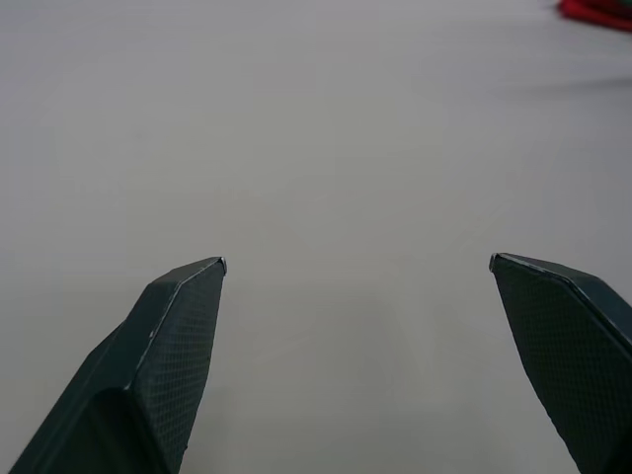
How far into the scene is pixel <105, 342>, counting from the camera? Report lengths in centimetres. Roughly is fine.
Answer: about 6 cm
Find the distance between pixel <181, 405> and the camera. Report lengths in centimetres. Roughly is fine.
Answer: about 7 cm
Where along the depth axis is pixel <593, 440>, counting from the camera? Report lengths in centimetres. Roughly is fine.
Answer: about 6 cm
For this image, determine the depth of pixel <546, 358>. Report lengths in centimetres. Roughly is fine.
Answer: about 8 cm
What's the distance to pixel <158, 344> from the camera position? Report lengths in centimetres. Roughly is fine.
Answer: about 6 cm
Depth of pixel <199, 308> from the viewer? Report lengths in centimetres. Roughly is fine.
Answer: about 8 cm
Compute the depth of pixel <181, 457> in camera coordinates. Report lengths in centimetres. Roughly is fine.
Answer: about 7 cm
